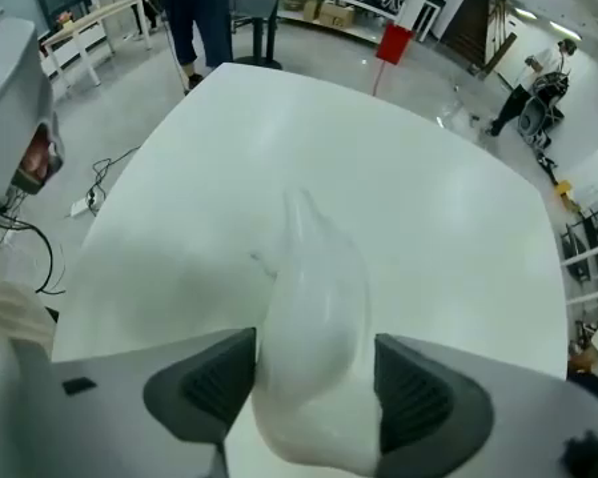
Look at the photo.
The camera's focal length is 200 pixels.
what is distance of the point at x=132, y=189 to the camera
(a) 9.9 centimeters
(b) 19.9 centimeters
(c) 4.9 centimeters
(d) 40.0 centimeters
b
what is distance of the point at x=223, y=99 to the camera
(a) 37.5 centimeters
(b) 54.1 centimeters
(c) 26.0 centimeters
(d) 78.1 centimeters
c
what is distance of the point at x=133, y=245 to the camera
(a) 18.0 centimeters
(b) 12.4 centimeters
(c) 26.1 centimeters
a
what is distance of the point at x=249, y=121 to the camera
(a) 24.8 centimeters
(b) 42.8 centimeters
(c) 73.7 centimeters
a
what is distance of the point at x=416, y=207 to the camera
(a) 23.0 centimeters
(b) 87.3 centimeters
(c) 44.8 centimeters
a
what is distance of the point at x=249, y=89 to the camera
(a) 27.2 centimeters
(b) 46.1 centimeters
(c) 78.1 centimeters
a
